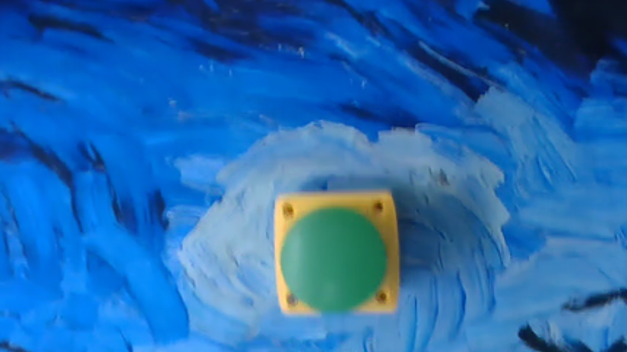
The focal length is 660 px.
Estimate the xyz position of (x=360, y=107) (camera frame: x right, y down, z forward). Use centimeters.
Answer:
(3.0, -4.5, 42.8)

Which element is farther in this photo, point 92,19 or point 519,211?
point 92,19

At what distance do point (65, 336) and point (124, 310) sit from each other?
0.148 ft

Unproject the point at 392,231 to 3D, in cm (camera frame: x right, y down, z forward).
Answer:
(4.4, 3.1, 36.5)

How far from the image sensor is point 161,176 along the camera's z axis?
1.458 ft

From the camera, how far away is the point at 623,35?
40.8 cm

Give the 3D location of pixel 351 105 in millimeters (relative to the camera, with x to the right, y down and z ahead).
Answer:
(25, -46, 429)

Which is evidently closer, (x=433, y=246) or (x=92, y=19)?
(x=433, y=246)

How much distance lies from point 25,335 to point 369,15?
1.028 feet

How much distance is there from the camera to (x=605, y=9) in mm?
409

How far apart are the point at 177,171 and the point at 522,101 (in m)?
0.229

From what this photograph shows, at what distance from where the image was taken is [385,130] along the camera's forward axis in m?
0.426

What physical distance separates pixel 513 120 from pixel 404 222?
9.6cm

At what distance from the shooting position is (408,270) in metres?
0.425

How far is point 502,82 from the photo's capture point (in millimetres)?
417

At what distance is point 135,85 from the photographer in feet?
1.466

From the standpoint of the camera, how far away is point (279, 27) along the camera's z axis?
0.434m

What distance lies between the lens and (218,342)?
0.441 meters

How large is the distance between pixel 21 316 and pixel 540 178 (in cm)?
35.6

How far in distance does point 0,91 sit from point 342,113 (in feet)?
0.757
